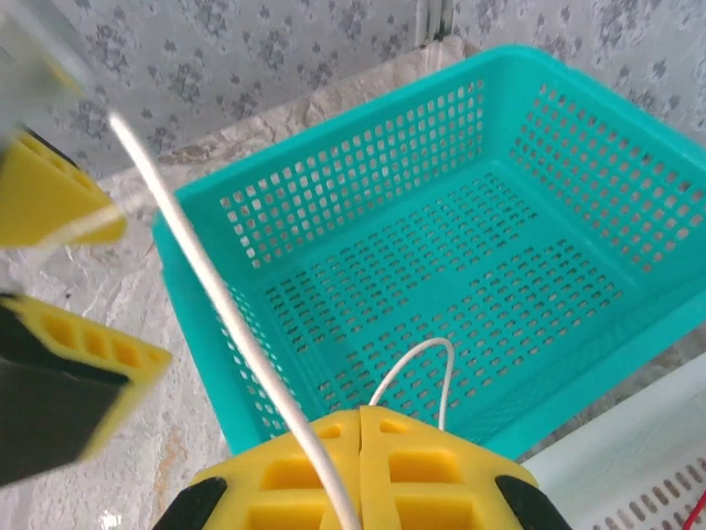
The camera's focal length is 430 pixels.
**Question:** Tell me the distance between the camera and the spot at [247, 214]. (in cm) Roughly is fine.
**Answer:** Depth: 34 centimetres.

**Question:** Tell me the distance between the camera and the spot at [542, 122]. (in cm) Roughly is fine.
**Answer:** Depth: 38 centimetres.

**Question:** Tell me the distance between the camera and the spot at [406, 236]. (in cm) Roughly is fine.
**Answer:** Depth: 40 centimetres.

